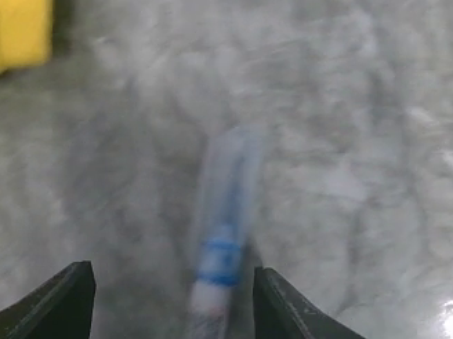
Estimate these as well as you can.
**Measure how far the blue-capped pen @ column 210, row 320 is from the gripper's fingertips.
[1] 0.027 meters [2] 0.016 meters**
2

